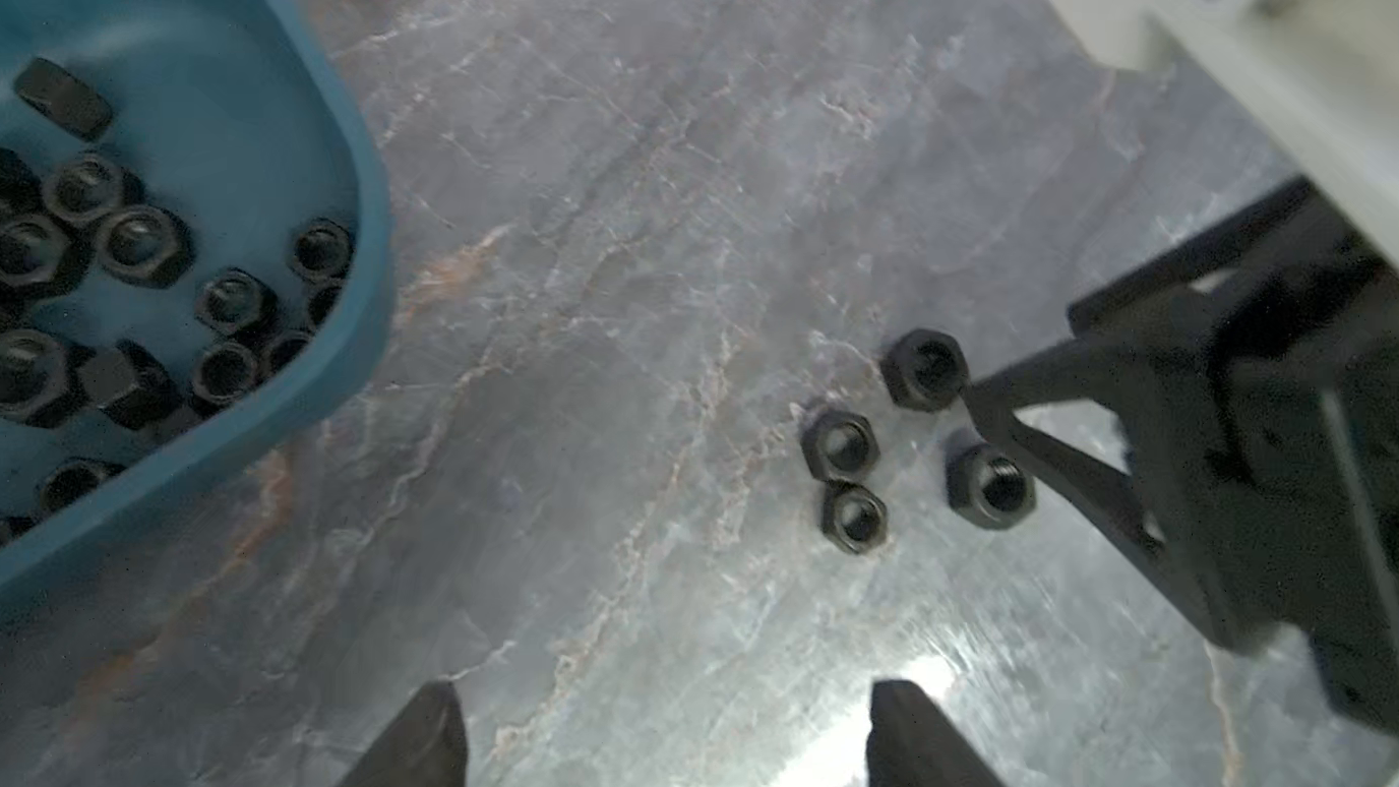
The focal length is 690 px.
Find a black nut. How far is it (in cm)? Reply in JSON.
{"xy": [22, 365], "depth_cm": 19.0}
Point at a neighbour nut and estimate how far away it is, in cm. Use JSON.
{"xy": [50, 85], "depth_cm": 19.8}
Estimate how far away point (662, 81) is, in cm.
25.2
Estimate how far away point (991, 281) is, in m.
0.253
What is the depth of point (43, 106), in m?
0.198
